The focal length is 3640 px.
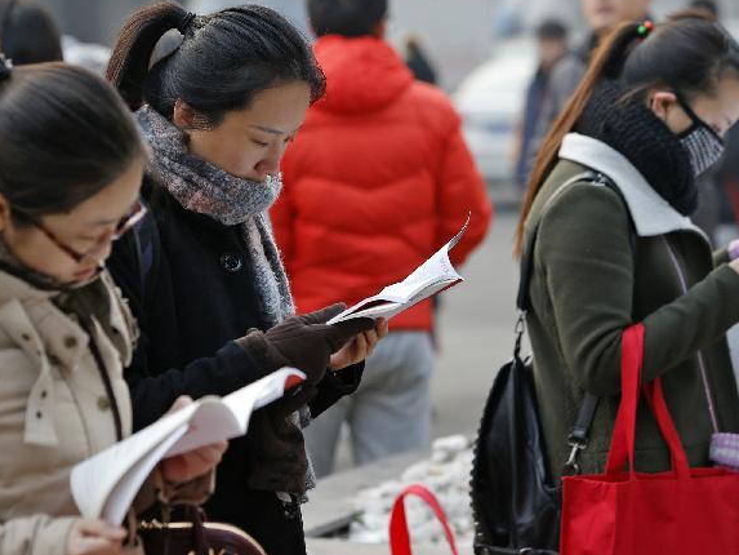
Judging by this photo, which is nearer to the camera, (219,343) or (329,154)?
(219,343)

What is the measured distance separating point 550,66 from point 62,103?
1877 centimetres

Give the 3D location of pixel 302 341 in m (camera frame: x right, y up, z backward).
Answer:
(-0.11, -0.10, -5.93)

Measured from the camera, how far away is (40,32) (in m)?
10.4

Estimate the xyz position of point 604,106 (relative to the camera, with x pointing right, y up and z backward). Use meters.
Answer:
(0.51, 0.37, -7.87)

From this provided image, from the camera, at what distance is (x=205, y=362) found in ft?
19.4

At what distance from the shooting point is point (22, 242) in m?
5.04

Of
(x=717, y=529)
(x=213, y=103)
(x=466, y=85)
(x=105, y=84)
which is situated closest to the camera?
(x=105, y=84)

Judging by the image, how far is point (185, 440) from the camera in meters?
4.96

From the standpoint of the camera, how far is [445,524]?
18.5 ft

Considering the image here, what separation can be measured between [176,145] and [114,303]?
33.3 inches

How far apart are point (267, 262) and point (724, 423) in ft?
5.04

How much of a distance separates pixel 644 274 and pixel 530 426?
44 centimetres

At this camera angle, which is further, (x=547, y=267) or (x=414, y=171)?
(x=414, y=171)

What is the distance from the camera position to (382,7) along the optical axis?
1214 cm

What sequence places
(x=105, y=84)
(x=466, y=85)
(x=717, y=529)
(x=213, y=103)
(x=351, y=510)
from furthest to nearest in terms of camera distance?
(x=466, y=85)
(x=351, y=510)
(x=717, y=529)
(x=213, y=103)
(x=105, y=84)

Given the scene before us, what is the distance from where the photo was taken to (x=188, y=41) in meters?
6.36

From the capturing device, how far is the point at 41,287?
510cm

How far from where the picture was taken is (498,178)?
40985mm

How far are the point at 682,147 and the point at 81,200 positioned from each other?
2993 millimetres

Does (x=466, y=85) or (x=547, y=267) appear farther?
(x=466, y=85)

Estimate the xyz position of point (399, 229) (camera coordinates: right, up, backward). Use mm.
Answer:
(96, 157, -11830)

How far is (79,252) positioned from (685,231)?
2918mm
